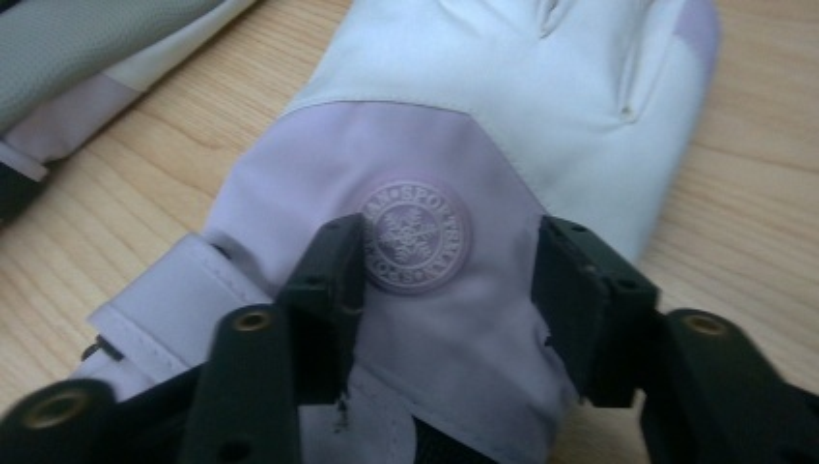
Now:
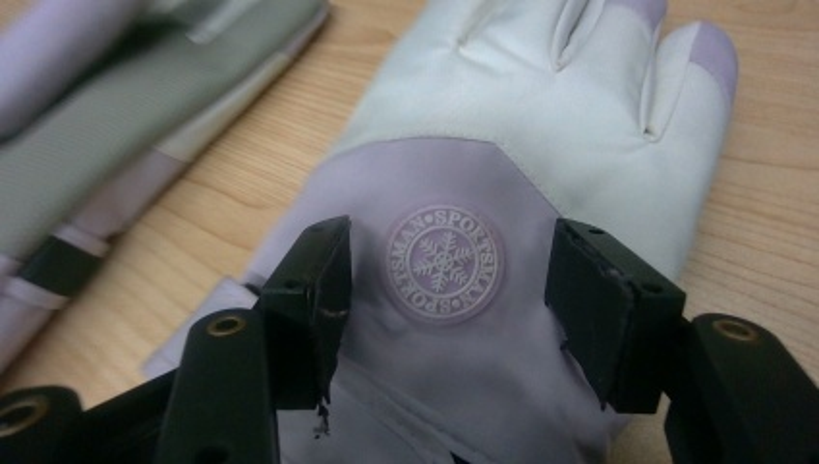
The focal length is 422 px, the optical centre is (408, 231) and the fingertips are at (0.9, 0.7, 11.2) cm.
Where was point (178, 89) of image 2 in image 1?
[132, 11]
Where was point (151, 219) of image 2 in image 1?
[98, 147]
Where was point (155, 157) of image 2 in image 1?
[104, 82]
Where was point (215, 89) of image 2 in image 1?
[173, 17]
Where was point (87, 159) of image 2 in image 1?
[24, 74]
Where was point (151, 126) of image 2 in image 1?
[102, 48]
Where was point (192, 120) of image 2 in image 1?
[146, 47]
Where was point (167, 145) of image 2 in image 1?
[118, 72]
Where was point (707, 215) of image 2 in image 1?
[665, 200]
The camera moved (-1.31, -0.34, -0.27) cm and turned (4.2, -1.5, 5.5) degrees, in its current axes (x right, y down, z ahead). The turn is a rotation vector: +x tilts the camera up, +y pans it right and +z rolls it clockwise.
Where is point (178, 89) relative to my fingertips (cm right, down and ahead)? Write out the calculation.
In image 1: (132, 11)
Lens distortion: small
Corrected for the turn = (132, 11) rotated by (-4.2, 1.5, -5.5) degrees = (139, 77)
Disparity in x = 139 - 178 = -39 px
Pixels from centre = 139 - 408 = -269 px
Depth = (focal length × move right - pixels from centre × move ahead) / disparity = (422 × (-1.31) - (-269) × (-0.27)) / (-39) = (-552.82 - 72.63) / (-39) = -625.45 / (-39) = 16.0 cm
Right of the camera = (x - centre x) × depth / focal length = (178 - 408) × 16.0 / 422 = -8.7 cm
Down from the camera = (y - centre y) × depth / focal length = (89 - 231) × 16.0 / 422 = -5.4 cm
From the fingertips = (right, down, depth) - fingertips = (-8.7, -5.4, 16.0) - (0.9, 0.7, 11.2) = (-9.6, -6.1, 4.8) cm
Would closing now pinch that exact spot? no
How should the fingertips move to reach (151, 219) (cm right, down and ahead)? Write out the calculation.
In image 1: (98, 147)
Lens distortion: small
Corrected for the turn = (98, 147) rotated by (-4.2, 1.5, -5.5) degrees = (112, 209)
Disparity in x = 112 - 151 = -39 px
Pixels from centre = 112 - 408 = -296 px
Depth = (focal length × move right - pixels from centre × move ahead) / disparity = (422 × (-1.31) - (-296) × (-0.27)) / (-39) = (-552.82 - 79.92) / (-39) = -632.74 / (-39) = 16.2 cm
Right of the camera = (x - centre x) × depth / focal length = (151 - 408) × 16.2 / 422 = -9.9 cm
Down from the camera = (y - centre y) × depth / focal length = (219 - 231) × 16.2 / 422 = -0.5 cm
From the fingertips = (right, down, depth) - fingertips = (-9.9, -0.5, 16.2) - (0.9, 0.7, 11.2) = (-10.8, -1.2, 5.0) cm
Would closing now pinch that exact spot? no
